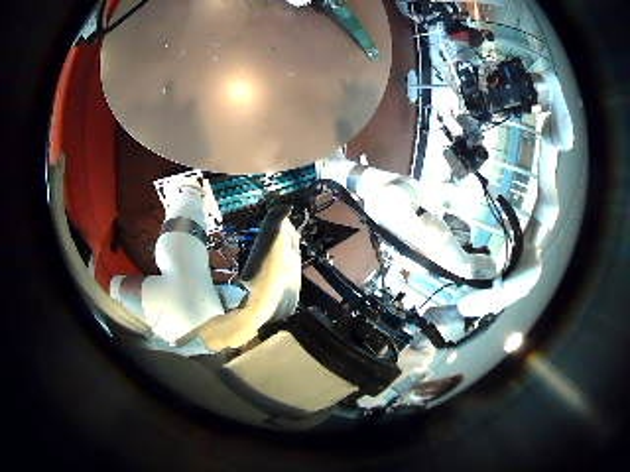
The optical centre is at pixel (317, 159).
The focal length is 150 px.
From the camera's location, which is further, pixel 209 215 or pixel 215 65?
pixel 209 215

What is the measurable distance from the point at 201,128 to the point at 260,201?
26.1 cm

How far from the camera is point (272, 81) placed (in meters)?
0.284

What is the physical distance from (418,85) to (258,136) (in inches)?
115.33

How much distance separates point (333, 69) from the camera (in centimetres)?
36.1

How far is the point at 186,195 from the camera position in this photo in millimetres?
254

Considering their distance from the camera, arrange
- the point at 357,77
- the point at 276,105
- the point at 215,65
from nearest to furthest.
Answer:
the point at 215,65, the point at 276,105, the point at 357,77

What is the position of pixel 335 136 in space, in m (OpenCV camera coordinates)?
(0.052, -0.067, 0.420)

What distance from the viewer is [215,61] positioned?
0.208 metres

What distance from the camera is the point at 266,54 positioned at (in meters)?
0.258

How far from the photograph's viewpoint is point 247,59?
0.241 meters

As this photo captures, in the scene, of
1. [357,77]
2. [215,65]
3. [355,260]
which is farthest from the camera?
[355,260]

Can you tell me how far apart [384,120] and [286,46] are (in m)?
1.902

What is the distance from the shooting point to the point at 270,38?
0.823 ft

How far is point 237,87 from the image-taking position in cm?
24.7

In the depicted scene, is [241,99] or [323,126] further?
[323,126]

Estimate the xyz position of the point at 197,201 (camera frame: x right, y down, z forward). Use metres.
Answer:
(-0.265, 0.092, 0.266)

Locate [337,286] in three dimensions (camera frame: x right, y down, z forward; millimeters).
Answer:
(92, 576, 545)

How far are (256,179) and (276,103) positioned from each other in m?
0.214

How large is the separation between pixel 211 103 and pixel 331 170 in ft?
1.226

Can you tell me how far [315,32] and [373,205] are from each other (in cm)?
44.4

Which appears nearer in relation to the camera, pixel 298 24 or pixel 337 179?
pixel 298 24

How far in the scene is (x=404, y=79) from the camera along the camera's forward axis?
2.013 m
